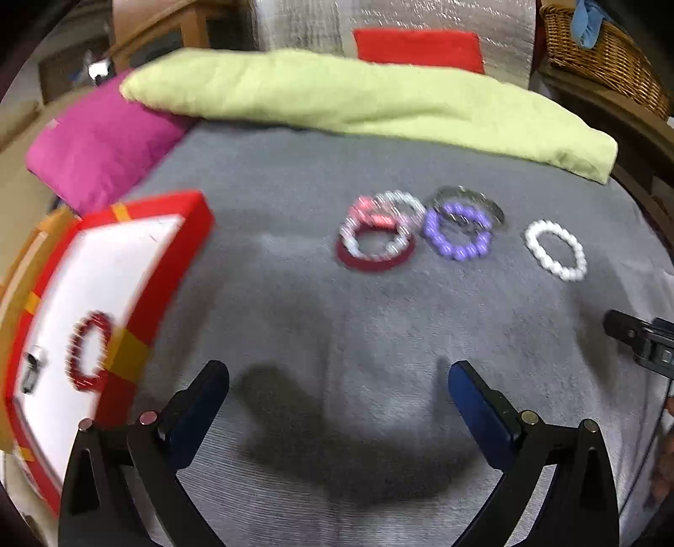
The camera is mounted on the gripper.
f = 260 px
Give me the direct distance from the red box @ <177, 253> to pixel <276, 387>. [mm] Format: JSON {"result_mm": 106}
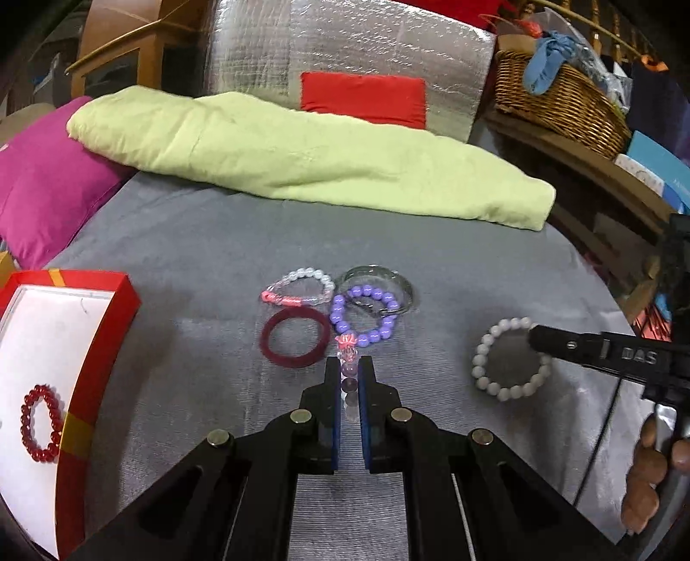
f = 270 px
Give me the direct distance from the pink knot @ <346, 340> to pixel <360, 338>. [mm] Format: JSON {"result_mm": 44}
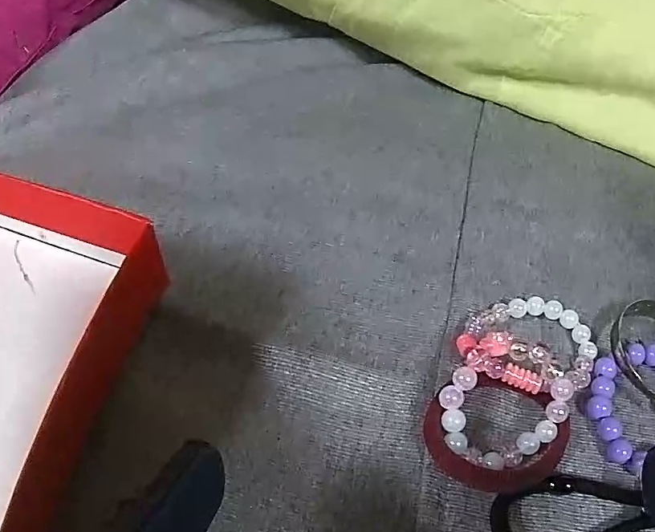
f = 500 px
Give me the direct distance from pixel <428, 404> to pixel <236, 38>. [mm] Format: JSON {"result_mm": 273}
